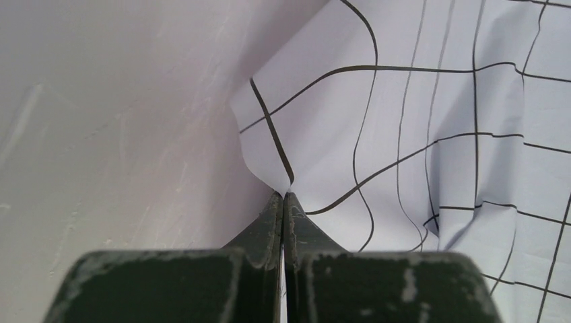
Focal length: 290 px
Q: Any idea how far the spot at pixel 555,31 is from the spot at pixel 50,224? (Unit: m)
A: 0.509
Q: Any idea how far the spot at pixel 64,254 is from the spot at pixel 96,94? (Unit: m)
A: 0.078
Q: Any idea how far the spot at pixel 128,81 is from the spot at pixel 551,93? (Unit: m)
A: 0.443
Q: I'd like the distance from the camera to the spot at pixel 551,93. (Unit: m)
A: 0.342
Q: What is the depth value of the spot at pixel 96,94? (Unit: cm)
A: 12.9
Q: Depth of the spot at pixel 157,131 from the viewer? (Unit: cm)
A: 16.8
